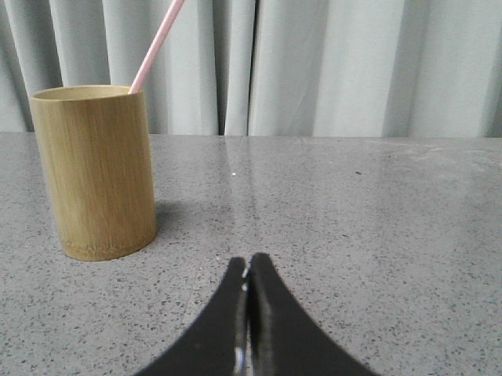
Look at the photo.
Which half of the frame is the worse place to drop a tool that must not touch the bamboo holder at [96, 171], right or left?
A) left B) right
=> A) left
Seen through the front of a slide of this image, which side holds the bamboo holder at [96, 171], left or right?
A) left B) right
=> A) left
